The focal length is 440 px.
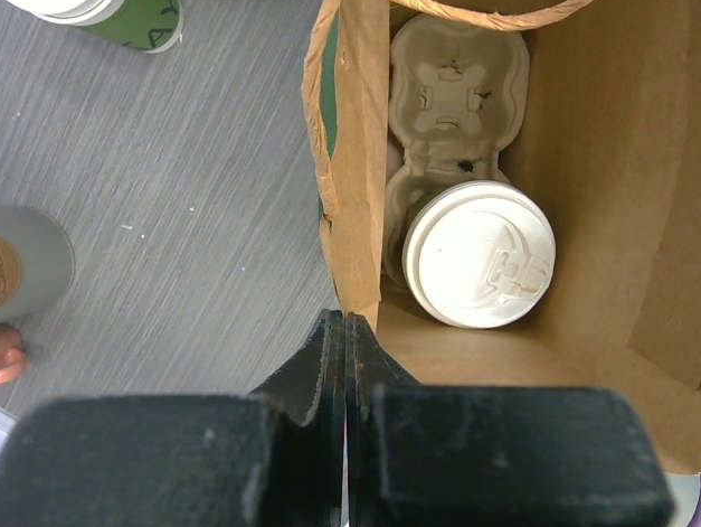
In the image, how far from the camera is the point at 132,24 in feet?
1.054

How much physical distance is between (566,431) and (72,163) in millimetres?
485

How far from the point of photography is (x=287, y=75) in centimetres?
38.3

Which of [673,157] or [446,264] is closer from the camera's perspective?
[673,157]

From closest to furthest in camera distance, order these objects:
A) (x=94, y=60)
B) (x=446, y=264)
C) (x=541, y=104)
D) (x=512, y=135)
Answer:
(x=446, y=264) < (x=541, y=104) < (x=512, y=135) < (x=94, y=60)

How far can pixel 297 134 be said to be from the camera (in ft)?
1.281

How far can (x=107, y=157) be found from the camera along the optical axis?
1.342 feet

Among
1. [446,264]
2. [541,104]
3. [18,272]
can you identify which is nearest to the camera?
[446,264]

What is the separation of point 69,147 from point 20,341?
20.4 cm

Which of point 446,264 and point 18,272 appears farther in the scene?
point 18,272

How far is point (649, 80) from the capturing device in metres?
0.195

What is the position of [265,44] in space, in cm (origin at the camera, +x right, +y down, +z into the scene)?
(-7.4, -19.1, 38.1)

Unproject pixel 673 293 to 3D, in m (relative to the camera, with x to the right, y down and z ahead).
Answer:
(0.135, 0.013, 0.180)

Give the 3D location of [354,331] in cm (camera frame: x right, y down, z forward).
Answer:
(0.1, 1.8, 11.9)

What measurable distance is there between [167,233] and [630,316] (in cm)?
37.5

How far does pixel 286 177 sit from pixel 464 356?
23.7 cm

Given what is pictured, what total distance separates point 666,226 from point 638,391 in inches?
2.89

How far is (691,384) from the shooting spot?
0.168 m

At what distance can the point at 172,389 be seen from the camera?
438 millimetres

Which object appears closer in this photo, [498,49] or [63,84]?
[498,49]

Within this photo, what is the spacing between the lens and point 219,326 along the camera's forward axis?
424 millimetres

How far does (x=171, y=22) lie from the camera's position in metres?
0.362

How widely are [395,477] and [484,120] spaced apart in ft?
1.071
